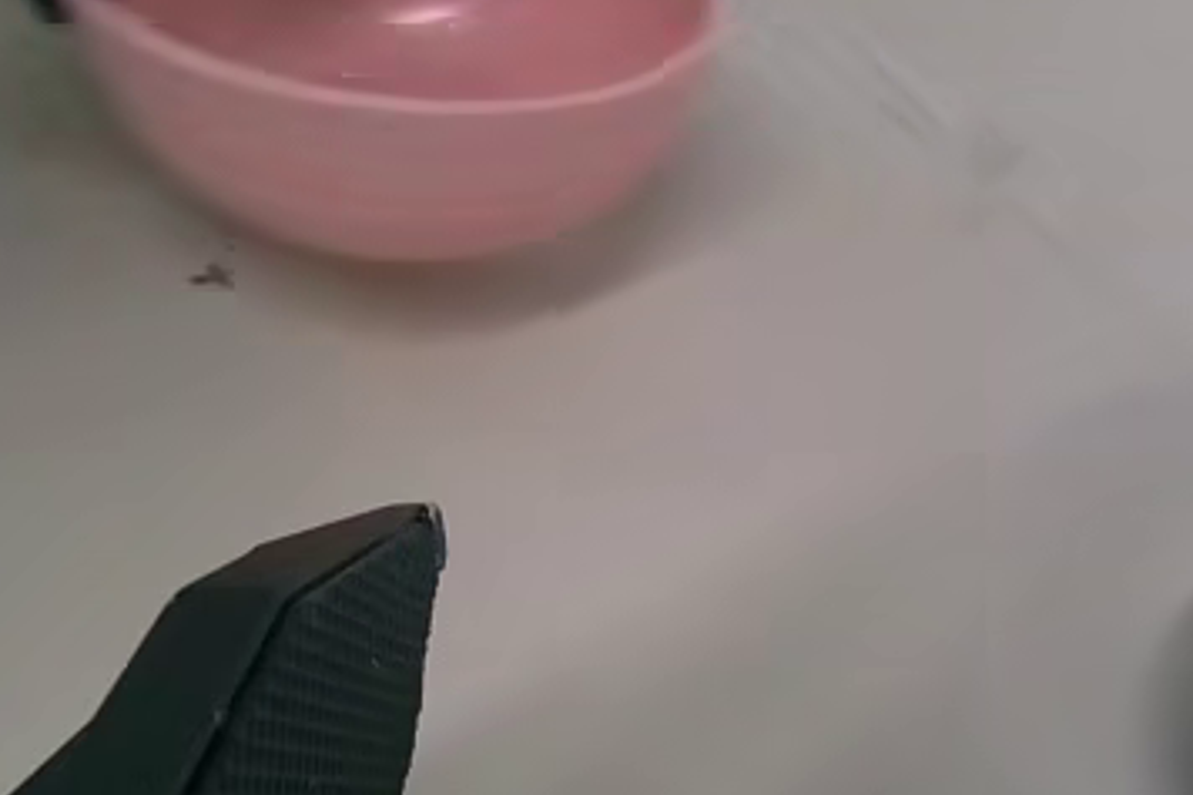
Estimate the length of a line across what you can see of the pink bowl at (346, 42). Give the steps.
Actual span: about 12.6 cm
Endpoints: (70, 12), (700, 82)
Span in the image = sqrt((700 - 70)^2 + (82 - 12)^2) = 634 px
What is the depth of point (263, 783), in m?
0.068
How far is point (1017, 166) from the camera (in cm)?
41.6
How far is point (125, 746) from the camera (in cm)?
6.4
